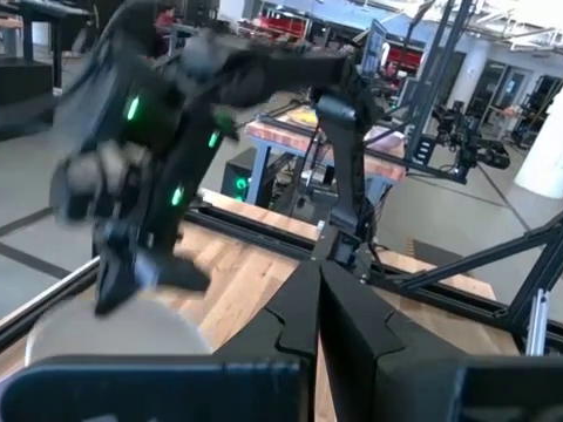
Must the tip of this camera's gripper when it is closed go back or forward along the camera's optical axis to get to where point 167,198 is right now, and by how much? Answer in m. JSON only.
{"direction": "forward", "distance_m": 0.208}

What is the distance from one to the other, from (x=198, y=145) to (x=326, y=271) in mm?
234

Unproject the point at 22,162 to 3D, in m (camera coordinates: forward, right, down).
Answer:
(2.638, -1.780, -0.336)

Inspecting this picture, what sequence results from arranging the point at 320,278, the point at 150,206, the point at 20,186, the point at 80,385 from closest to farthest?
the point at 80,385
the point at 320,278
the point at 150,206
the point at 20,186

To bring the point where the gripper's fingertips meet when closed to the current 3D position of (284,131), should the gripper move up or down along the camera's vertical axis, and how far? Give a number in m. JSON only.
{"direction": "up", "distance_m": 0.403}

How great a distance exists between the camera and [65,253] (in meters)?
1.878

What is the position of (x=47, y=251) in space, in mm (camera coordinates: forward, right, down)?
(1865, -1140, 197)

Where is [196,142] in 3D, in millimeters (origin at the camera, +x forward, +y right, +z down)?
(307, -68, -55)

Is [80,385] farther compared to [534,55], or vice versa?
[534,55]

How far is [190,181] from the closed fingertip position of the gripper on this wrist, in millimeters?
230

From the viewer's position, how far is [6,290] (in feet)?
5.214

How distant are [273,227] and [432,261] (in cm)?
216.8

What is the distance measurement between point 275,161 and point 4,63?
2164mm

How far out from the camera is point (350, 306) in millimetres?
76

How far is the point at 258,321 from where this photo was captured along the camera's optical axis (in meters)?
0.069

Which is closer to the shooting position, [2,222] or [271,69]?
[271,69]

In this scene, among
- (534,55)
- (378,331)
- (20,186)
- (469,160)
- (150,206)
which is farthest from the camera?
(534,55)

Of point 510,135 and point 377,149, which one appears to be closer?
point 377,149

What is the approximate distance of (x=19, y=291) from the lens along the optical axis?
5.242 feet

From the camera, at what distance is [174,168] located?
311mm

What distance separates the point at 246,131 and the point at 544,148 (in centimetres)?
406.0

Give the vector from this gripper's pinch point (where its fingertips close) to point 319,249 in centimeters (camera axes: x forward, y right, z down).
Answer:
(70.2, 6.9, 6.1)

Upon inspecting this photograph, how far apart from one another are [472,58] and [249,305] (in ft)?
15.341

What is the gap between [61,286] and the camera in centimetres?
55.1

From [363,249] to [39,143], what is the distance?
3.058 m

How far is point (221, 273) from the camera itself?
0.697 metres

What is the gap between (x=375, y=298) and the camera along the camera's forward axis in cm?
8.0
